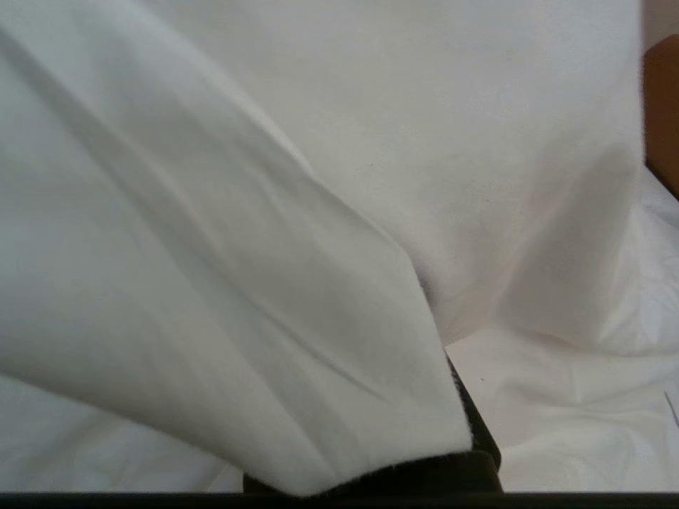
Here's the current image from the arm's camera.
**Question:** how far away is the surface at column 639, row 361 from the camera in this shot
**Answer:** Maybe 512 millimetres.

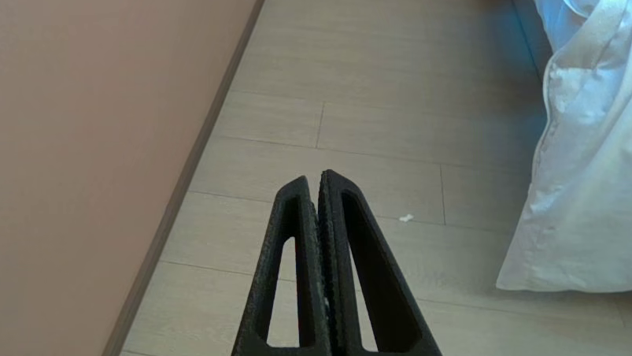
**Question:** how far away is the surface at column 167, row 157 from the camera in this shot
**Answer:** Maybe 980 millimetres.

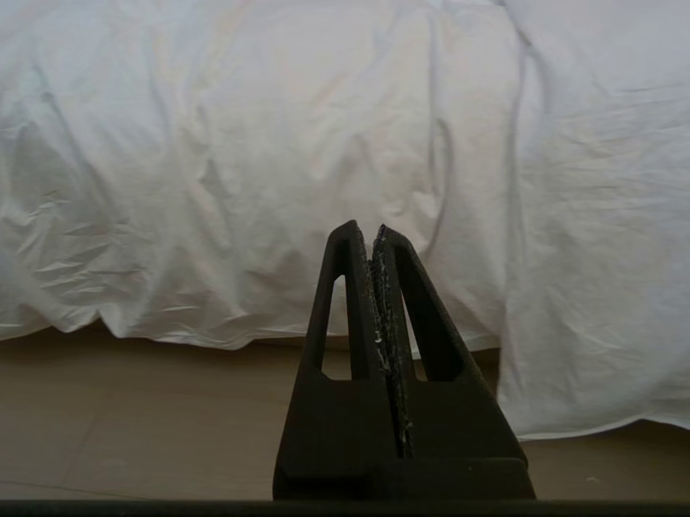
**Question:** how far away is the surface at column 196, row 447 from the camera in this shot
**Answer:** Maybe 818 millimetres.

